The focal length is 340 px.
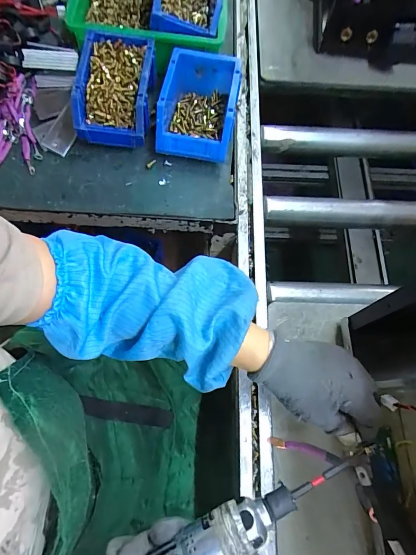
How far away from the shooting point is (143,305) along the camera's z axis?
0.31 metres

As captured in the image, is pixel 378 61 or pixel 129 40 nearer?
pixel 129 40

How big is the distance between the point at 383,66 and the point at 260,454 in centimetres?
72.0

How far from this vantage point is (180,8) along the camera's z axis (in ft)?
1.84

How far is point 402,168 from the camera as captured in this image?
0.91 m

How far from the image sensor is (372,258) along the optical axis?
2.645ft

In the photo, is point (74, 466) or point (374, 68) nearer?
point (74, 466)

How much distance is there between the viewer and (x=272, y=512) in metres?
0.30

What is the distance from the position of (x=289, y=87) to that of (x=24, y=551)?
2.480ft

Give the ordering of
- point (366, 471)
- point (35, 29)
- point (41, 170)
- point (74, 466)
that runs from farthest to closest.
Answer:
point (35, 29) > point (41, 170) > point (366, 471) > point (74, 466)

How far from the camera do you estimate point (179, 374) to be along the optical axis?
20.67 inches

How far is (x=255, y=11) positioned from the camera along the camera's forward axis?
0.73 metres

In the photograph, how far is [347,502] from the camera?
0.38 meters

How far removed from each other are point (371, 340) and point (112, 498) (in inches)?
15.12

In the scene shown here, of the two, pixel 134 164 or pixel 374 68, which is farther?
pixel 374 68

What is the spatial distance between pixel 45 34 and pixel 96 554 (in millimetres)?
787

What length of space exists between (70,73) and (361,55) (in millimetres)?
539

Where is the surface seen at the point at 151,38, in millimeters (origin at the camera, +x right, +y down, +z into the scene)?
(-88, -370, 517)

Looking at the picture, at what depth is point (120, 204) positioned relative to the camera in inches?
19.28

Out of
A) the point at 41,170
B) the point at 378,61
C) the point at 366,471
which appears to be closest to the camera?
the point at 366,471

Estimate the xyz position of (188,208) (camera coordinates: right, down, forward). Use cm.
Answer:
(-2.8, -10.1, 48.9)

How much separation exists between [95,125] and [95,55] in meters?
0.11

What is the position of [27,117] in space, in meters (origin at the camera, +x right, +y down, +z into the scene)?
(-0.282, -0.250, 0.518)
